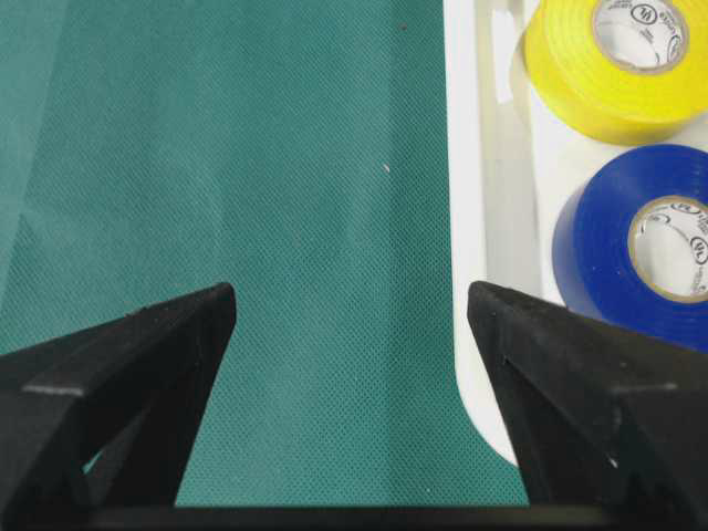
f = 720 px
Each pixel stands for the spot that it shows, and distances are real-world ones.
Pixel (120, 64) lies at a distance from pixel (479, 474) of about 19.0 centimeters.
Looking through the camera, pixel (120, 64) is about 26.0 centimeters away.
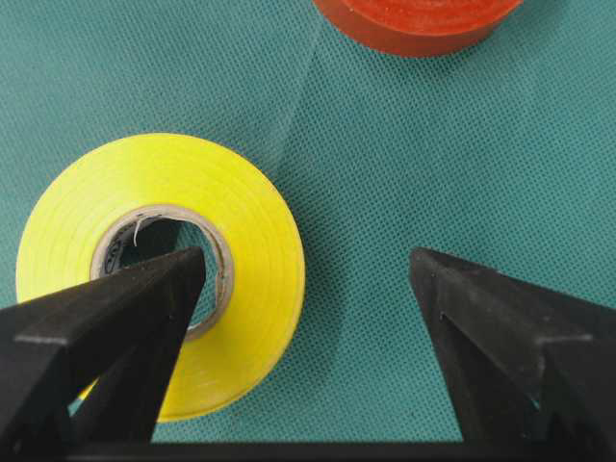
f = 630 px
Pixel (241, 30) lies at a distance from pixel (222, 166) of about 4.9 centimeters.
Looking through the camera, pixel (332, 238) is about 18.3 centimeters away.
